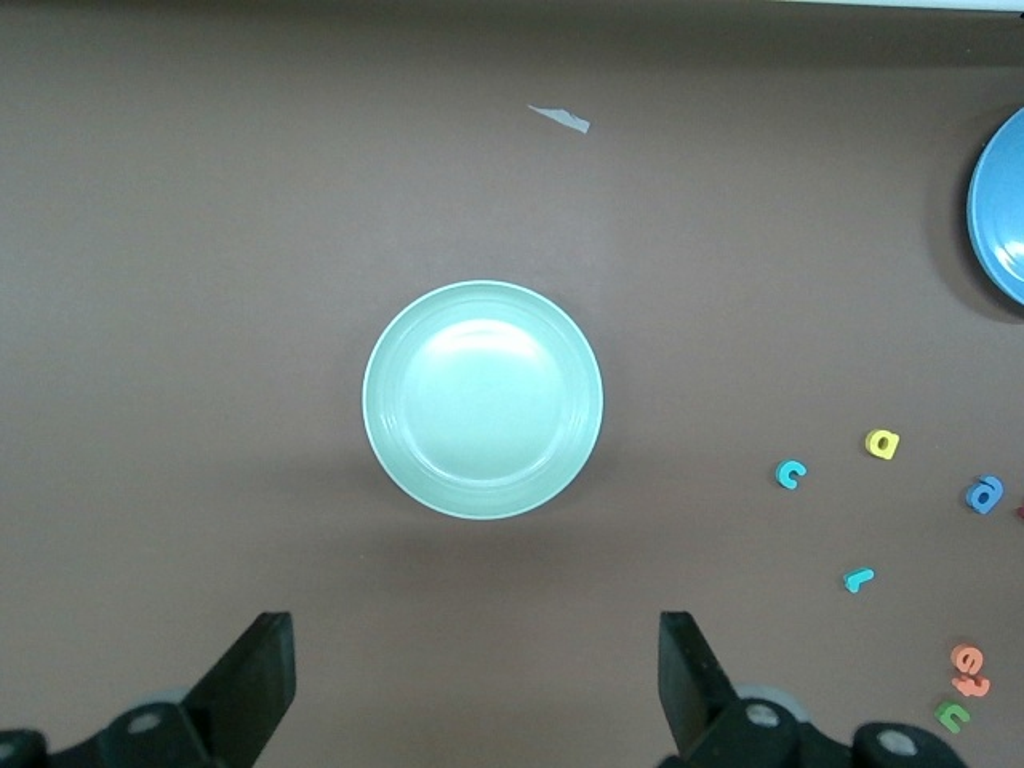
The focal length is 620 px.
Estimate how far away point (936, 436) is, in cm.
56.3
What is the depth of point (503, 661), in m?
0.55
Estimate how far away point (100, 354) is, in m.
0.52
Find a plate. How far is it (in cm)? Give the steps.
Location: (482, 384)
Edges: (483, 280), (483, 519)
Apparent size = 519 − 280 = 239 px
Physical size ≈ 19.8 cm
Distance = focal length × physical size ÷ apparent size = 620 × 19.8 ÷ 239 = 51.4 cm
